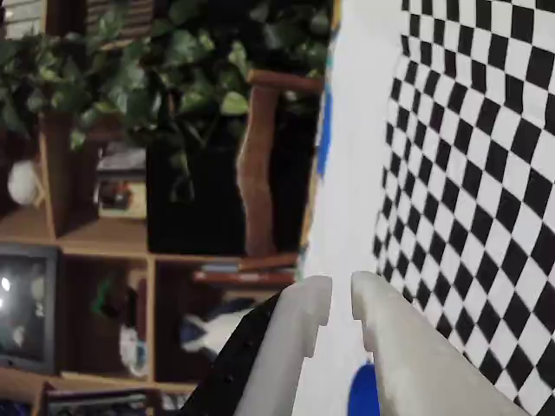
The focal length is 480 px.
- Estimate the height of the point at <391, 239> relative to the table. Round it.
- ~0.00 m
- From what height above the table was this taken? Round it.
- ~0.17 m
